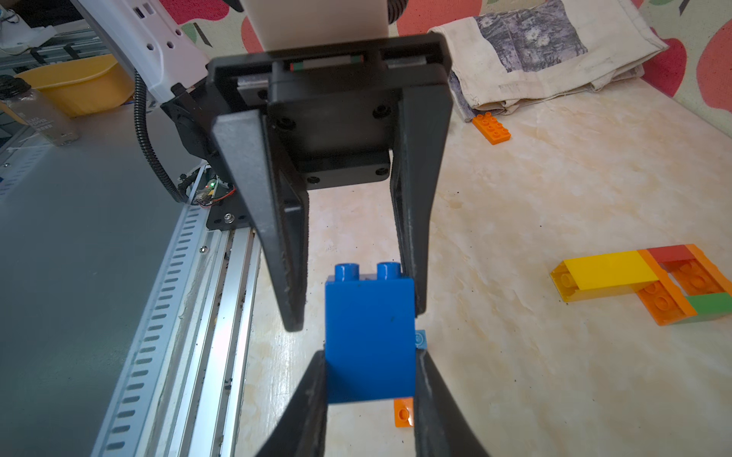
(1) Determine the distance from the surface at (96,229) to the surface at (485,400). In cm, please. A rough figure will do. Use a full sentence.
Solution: The straight-line distance between the surface at (96,229) and the surface at (485,400) is 56 centimetres.
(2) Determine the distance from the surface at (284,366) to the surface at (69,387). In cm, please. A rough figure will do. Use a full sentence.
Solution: The straight-line distance between the surface at (284,366) and the surface at (69,387) is 23 centimetres.
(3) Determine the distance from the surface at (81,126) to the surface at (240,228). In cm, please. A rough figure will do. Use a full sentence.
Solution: The straight-line distance between the surface at (81,126) and the surface at (240,228) is 52 centimetres.
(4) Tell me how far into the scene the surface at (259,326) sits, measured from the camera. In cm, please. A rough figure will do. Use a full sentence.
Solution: Looking through the camera, the surface at (259,326) is about 29 centimetres away.
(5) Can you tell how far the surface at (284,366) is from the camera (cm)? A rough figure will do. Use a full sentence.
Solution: The surface at (284,366) has a depth from the camera of 26 centimetres.
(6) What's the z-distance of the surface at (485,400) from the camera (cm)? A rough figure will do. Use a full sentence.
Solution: The camera is separated from the surface at (485,400) by 23 centimetres.
